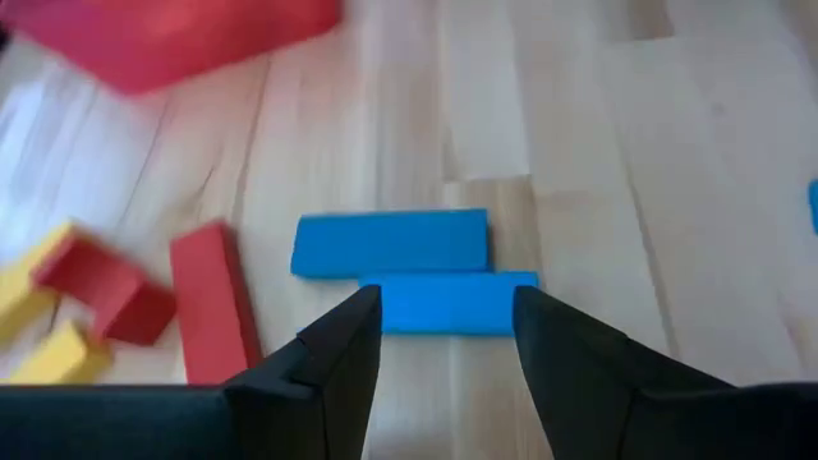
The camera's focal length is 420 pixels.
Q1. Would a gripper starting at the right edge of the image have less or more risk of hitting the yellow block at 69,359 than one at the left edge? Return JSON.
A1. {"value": "less"}

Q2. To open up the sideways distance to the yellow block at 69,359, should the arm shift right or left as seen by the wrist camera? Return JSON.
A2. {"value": "right"}

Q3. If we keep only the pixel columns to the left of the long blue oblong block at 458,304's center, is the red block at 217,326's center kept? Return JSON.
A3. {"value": "yes"}

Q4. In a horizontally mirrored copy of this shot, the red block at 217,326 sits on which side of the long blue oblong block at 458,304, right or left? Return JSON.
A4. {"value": "right"}

